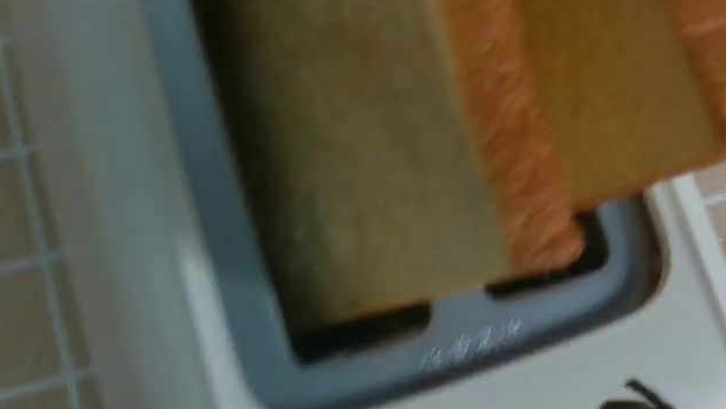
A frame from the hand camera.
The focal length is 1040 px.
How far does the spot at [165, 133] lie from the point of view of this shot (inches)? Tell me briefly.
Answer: Looks like 7.5 inches.
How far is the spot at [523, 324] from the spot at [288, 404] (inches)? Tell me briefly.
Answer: I'd say 1.9 inches.
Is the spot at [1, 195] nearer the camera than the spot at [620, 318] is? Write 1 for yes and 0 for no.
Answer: 0
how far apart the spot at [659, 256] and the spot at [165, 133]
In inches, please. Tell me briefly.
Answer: Roughly 4.0 inches.
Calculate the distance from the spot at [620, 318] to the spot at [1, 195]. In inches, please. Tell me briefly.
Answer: I get 8.4 inches.
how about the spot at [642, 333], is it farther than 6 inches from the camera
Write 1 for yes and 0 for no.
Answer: 1
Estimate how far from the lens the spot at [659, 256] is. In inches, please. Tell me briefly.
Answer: Roughly 8.4 inches from the viewpoint.
